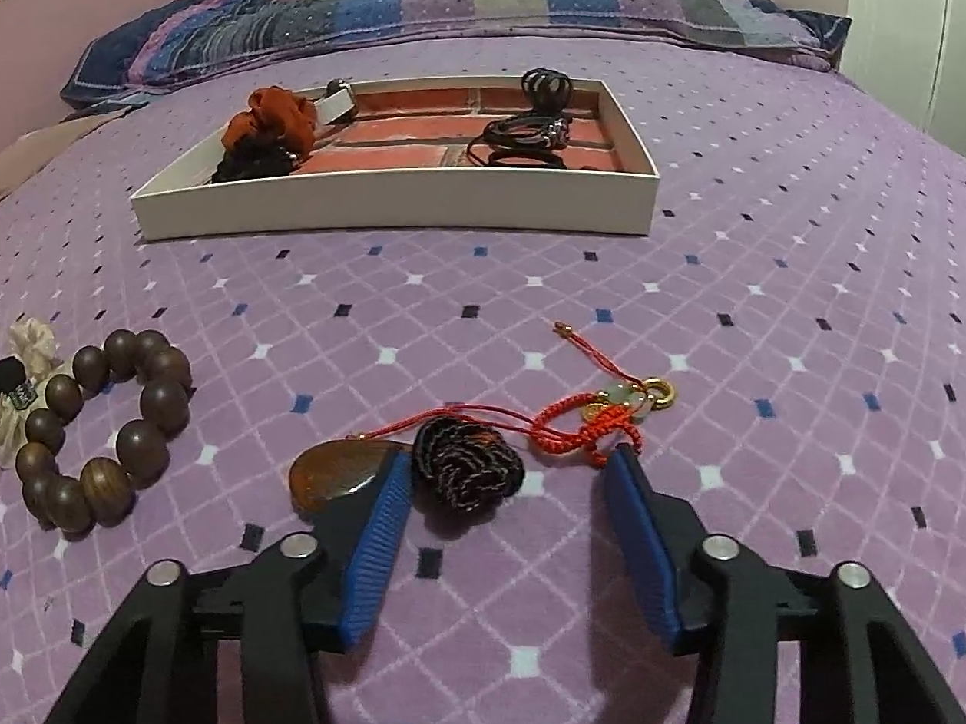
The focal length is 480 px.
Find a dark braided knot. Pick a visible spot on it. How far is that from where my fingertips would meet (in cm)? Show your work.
Where the fingertips would meet: pixel (507, 470), depth ≈ 12.9 cm
Dark braided knot: pixel (464, 461), depth ≈ 11.7 cm
Ahead = object depth - fingertip depth = 11.7 - 12.9 = -1.2 cm
Right of the fingertips ≈ -1.1 cm
Down from the fingertips ≈ -0.6 cm
Total distance = √(ahead² + right² + down²) = √((-1.2)² + (-1.1)² + (-0.6)²) = 1.7 cm
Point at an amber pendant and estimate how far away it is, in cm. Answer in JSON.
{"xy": [335, 468], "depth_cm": 12.3}
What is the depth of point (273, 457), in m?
0.134
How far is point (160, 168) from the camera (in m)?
0.386
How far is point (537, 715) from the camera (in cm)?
8.1
